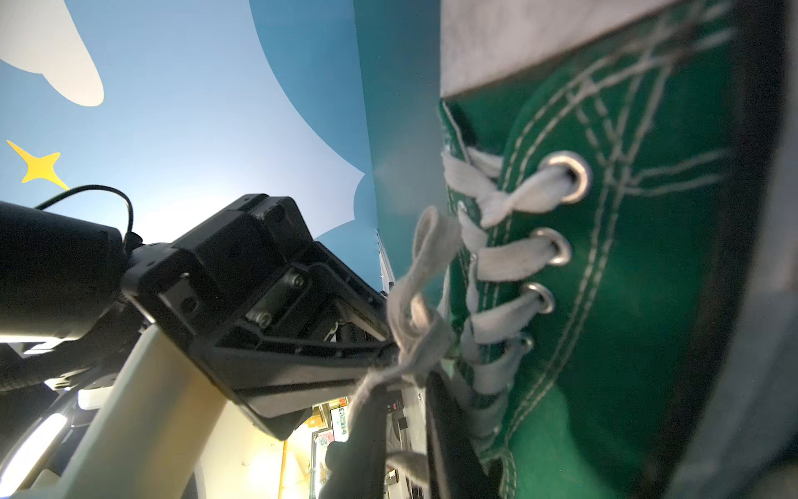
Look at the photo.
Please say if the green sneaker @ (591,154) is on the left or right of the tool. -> Right.
